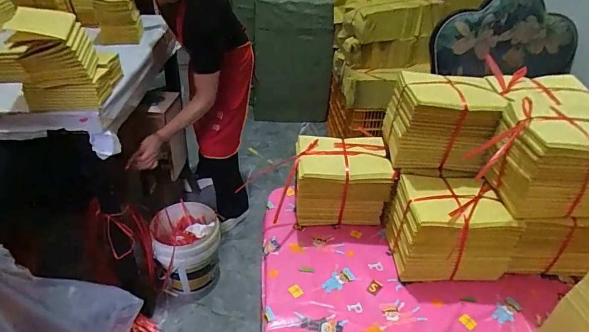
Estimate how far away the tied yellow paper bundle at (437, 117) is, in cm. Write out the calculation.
Edge pixels: (382, 123), (498, 123)
Actual span ≈ 20.3 cm
Span in pixels = 498 − 382 = 116 px
Focal length ≈ 380 px
Depth = focal length × actual span / span in pixels = 380 × 20.3 / 116 = 66.5 cm
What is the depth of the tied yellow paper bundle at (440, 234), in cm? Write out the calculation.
Edge pixels: (384, 226), (520, 226)
Actual span ≈ 22.8 cm
Span in pixels = 520 − 384 = 136 px
Depth = focal length × actual span / span in pixels = 380 × 22.8 / 136 = 63.7 cm
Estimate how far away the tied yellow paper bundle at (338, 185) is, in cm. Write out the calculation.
Edge pixels: (295, 182), (393, 182)
Actual span ≈ 18.7 cm
Span in pixels = 393 − 295 = 98 px
Depth = focal length × actual span / span in pixels = 380 × 18.7 / 98 = 72.5 cm
